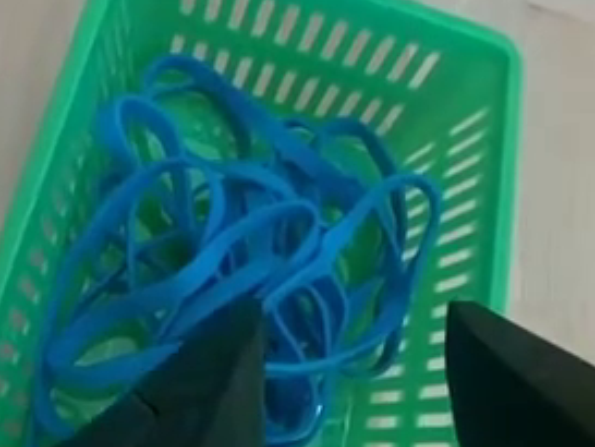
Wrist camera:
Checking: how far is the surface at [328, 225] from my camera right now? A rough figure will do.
18 cm.
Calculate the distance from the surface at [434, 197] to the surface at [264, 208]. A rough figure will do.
5 cm.
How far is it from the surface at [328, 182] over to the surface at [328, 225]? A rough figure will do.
2 cm.
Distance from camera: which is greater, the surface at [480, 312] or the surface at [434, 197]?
The surface at [434, 197].
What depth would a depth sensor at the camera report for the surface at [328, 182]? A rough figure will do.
20 cm.
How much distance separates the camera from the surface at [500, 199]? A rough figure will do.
18 cm.
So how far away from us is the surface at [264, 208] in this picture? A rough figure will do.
18 cm.
